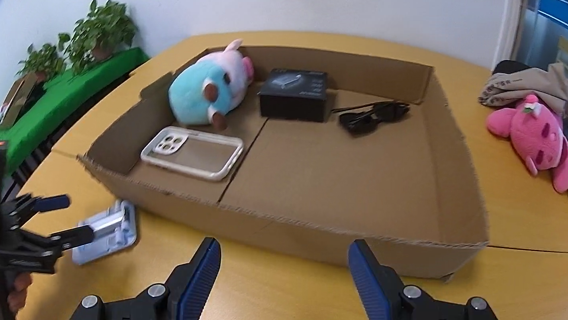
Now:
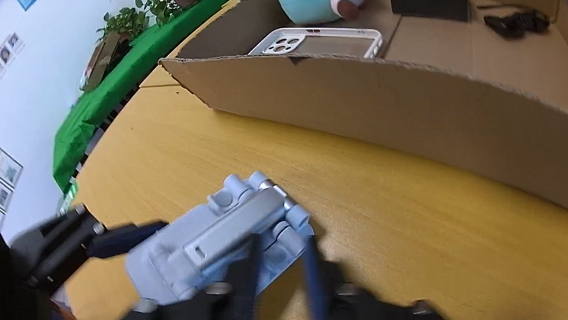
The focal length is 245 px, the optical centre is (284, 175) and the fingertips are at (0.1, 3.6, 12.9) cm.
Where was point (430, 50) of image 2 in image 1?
[279, 156]
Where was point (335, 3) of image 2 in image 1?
[210, 115]
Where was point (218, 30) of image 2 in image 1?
[120, 128]
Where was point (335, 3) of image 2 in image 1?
[211, 115]
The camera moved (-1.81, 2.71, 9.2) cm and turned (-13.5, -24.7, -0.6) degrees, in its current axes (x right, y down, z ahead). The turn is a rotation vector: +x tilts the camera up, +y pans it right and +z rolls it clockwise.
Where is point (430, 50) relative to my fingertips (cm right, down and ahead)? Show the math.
In image 1: (279, 156)
Lens distortion: too large to triangulate
Estimated depth ≈ 18.9 cm
Right of the camera ≈ 14.6 cm
Down from the camera ≈ -12.5 cm
Offset = (right, down, depth) - fingertips = (14.6, -12.5, 18.9) - (0.1, 3.6, 12.9) = (14.5, -16.1, 6.0) cm
If I closed now, would that point be between the fingertips? no
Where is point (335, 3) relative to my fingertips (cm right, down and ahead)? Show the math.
In image 1: (210, 115)
Lens distortion: too large to triangulate
Estimated depth ≈ 21.4 cm
Right of the camera ≈ 5.6 cm
Down from the camera ≈ -18.7 cm
Offset = (right, down, depth) - fingertips = (5.6, -18.7, 21.4) - (0.1, 3.6, 12.9) = (5.5, -22.3, 8.5) cm
If I closed now, would that point be between the fingertips? no
